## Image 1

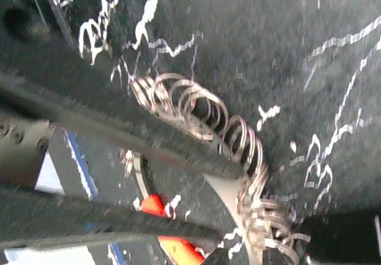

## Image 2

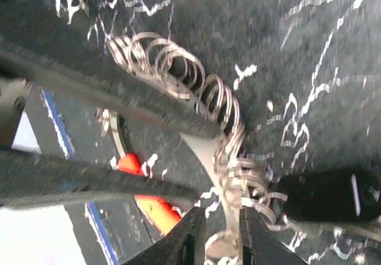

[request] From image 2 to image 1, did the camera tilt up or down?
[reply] up
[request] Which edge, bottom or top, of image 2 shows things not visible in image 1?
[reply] bottom
